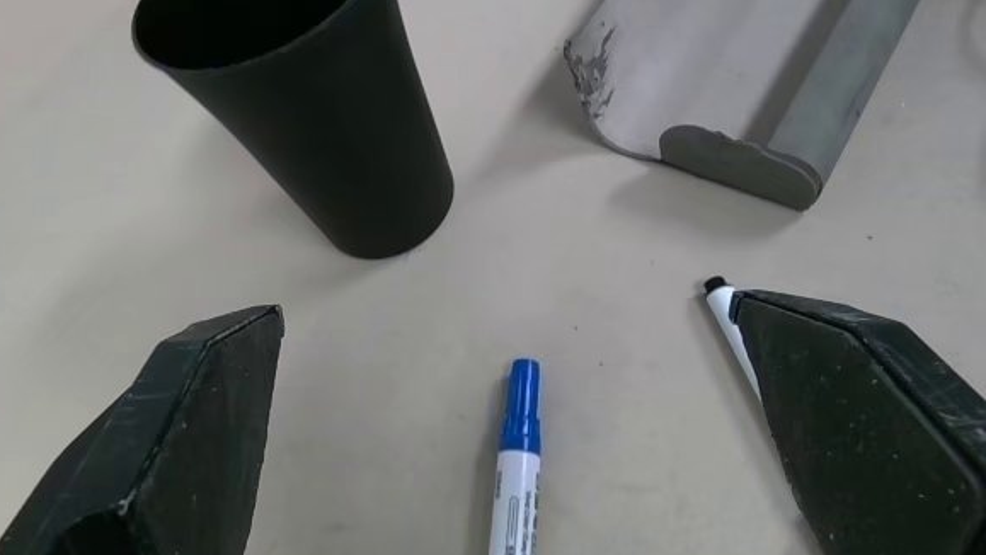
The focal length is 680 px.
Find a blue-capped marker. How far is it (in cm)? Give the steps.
Position in the image: (513, 496)
Edge pixels: (494, 499), (536, 503)
Apparent span = sqrt((536 - 494)**2 + (503 - 499)**2) = 42 px
Physical span ~ 1.2 cm
Depth = focal length * physical span / apparent span = 680 * 1.2 / 42 = 19.4 cm
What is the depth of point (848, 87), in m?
0.225
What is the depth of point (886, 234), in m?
0.220
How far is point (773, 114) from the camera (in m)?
0.247
